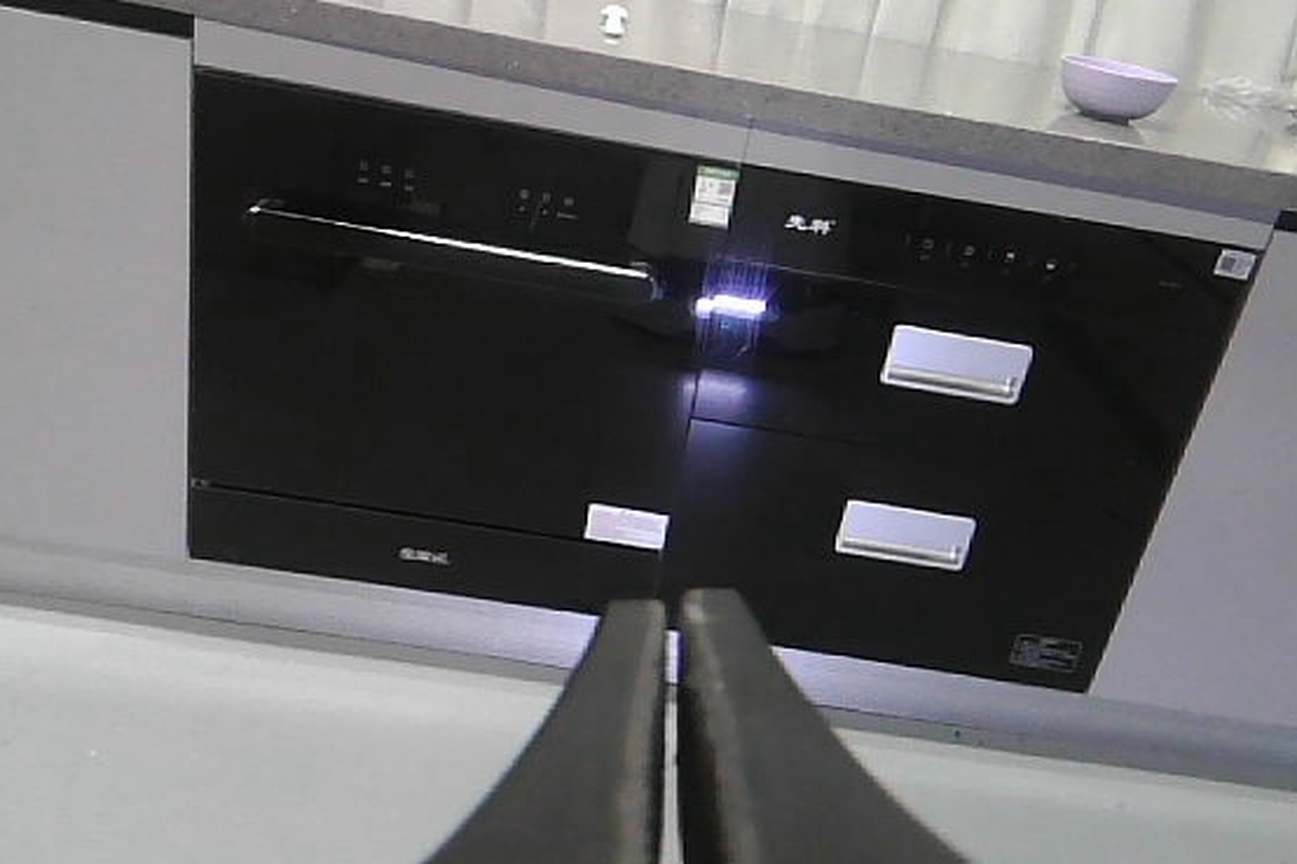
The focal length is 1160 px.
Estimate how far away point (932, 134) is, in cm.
121.3
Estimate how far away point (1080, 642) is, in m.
1.502
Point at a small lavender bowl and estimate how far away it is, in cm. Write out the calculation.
Pixel: (1117, 85)
Edge pixels: (1061, 82), (1167, 100)
Span in pixels = √((1167 − 1061)² + (100 − 82)²) = 108 px
Actual span ≈ 11.6 cm
Distance = focal length × actual span / span in pixels = 1160 × 11.6 / 108 = 124.6 cm
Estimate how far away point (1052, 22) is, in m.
1.780
